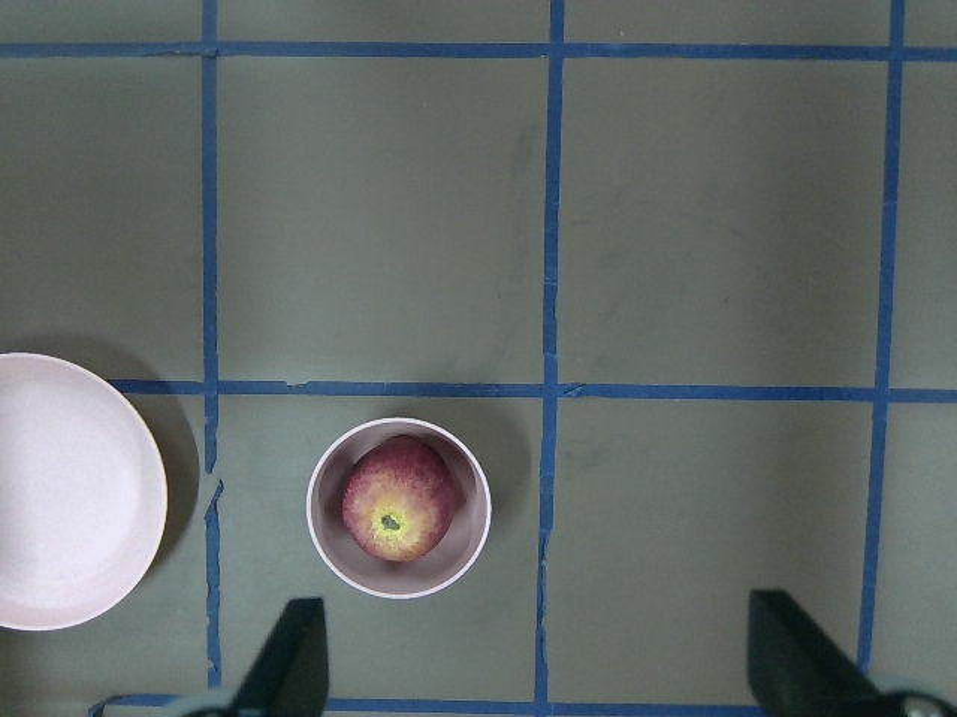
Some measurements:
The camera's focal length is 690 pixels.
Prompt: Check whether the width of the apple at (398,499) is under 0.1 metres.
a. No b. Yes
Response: b.

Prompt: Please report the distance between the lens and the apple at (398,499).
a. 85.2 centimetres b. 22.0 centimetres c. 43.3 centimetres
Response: c.

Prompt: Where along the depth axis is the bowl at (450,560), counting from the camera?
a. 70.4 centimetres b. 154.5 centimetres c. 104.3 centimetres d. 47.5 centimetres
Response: d.

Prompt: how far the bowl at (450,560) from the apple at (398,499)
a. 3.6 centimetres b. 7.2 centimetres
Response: b.

